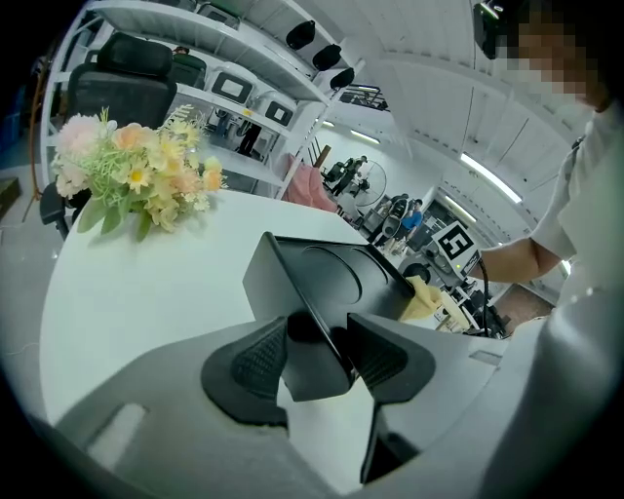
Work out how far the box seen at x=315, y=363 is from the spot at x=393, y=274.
0.158 metres.
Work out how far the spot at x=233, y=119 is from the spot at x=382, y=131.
4.769 metres.
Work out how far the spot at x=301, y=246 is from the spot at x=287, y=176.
1.401 metres.
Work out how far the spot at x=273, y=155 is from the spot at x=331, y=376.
1.926 metres.
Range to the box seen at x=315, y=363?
0.085 metres.
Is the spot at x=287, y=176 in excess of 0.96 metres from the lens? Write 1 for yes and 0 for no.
1
